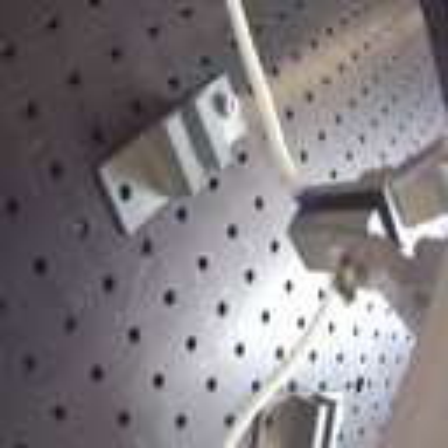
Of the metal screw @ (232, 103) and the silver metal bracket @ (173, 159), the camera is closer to the silver metal bracket.
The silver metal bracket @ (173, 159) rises 1.1 inches from the table.
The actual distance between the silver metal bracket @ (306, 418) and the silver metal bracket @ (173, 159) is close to 6.1 inches.
